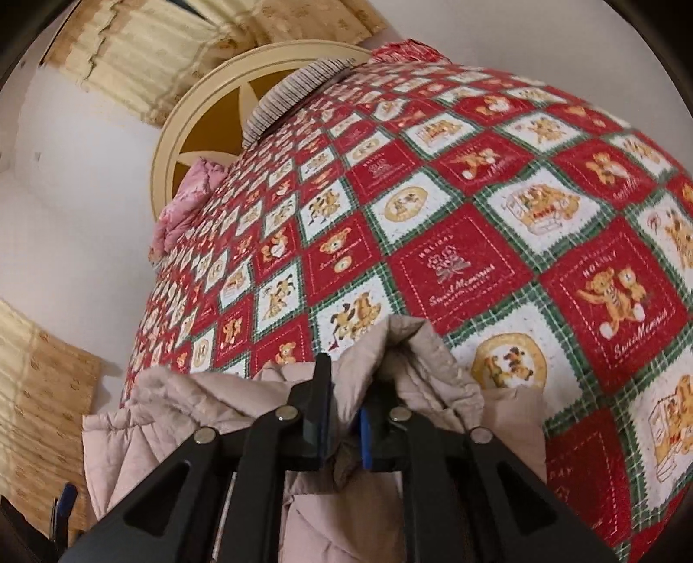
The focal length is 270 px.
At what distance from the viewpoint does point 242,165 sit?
1.034 metres

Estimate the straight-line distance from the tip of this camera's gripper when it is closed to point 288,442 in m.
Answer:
0.064

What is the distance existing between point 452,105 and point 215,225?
0.712m

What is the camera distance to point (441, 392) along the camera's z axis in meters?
0.106

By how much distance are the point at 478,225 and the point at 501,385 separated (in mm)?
124

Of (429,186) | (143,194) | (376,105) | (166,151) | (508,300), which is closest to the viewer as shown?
(508,300)

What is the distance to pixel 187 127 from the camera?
116.5 centimetres

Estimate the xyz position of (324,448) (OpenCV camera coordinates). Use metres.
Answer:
(-0.004, 0.043, 0.067)

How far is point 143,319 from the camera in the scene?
98.9cm

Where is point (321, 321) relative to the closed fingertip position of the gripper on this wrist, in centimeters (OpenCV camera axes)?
(-1.7, -1.2, 12.5)

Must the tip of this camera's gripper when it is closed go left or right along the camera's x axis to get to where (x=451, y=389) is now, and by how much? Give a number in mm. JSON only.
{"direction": "right", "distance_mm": 49}

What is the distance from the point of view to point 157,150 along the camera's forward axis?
121.6 centimetres

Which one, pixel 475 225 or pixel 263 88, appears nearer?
pixel 475 225

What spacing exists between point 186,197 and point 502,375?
55.41 inches

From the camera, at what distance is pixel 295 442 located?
6.8cm

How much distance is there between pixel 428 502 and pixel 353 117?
624mm

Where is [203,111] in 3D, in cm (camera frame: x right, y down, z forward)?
(-77.7, -107.0, 111.3)

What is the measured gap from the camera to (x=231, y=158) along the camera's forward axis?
1.389 m

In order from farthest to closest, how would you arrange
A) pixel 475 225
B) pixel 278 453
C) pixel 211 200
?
pixel 211 200 > pixel 475 225 > pixel 278 453

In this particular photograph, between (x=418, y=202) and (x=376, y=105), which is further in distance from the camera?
(x=376, y=105)

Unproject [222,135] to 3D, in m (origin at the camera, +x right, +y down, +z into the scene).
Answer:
(-0.683, -0.952, 1.262)

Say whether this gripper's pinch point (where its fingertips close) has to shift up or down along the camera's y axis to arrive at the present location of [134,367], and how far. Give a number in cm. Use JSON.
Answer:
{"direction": "down", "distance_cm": 22.5}

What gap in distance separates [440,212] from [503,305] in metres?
0.108

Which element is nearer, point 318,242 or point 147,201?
point 318,242

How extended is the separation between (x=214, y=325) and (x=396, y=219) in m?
0.326

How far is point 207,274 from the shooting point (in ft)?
1.818

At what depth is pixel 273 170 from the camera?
622mm
